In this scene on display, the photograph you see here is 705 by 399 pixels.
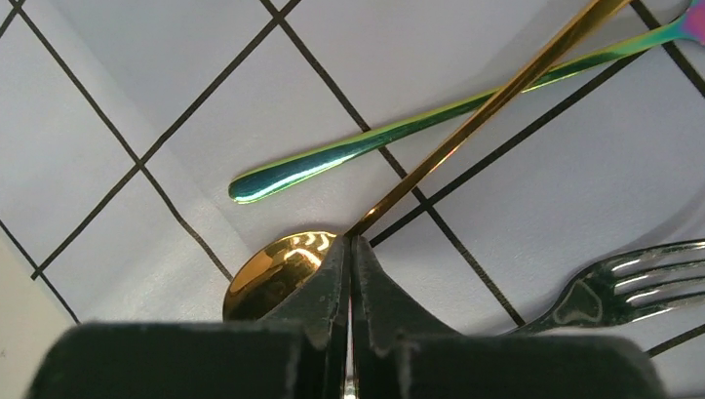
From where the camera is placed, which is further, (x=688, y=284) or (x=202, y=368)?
(x=688, y=284)

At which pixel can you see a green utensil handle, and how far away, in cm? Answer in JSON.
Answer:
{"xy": [348, 147], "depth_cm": 14.4}

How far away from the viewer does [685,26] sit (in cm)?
11.3

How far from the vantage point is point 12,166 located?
190mm

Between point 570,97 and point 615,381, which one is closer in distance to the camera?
point 615,381

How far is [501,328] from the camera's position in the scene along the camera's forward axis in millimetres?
146

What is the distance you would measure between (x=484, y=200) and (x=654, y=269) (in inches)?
2.19

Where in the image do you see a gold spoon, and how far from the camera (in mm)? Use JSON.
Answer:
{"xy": [281, 268], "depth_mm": 154}

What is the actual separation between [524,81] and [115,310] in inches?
7.63

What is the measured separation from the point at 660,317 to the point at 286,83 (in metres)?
0.14

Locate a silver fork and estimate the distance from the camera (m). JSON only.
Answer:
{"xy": [637, 270], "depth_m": 0.130}

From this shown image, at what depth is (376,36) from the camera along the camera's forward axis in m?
0.14

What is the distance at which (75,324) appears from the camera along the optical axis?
7.89 inches

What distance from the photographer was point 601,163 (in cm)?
12.7

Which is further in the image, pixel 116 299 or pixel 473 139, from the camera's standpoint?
pixel 116 299

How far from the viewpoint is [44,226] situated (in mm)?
193

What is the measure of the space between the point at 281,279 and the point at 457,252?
2.49 inches

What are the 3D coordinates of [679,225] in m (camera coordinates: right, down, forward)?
(0.098, 0.008, 0.125)

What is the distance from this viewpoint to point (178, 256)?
0.577 ft

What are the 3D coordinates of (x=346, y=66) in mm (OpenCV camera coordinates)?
(-2, -45, 141)
